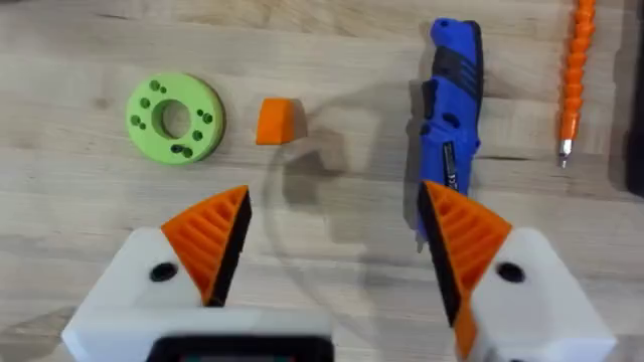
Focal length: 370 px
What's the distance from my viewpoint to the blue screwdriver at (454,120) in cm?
about 32.7 cm

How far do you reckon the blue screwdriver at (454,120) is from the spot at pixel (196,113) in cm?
about 23.7 cm

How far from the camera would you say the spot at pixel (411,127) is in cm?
about 36.5 cm

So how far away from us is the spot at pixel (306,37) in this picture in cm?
about 35.6 cm

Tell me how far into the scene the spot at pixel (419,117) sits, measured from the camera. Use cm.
about 36.3 cm

